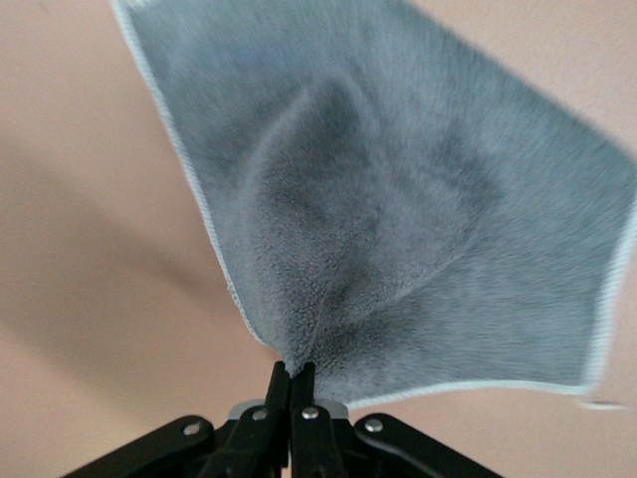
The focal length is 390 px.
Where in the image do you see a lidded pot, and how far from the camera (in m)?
not in this picture
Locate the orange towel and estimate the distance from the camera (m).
not in frame
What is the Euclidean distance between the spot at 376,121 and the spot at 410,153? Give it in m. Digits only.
0.022
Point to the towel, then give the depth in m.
398,218, 0.189 m
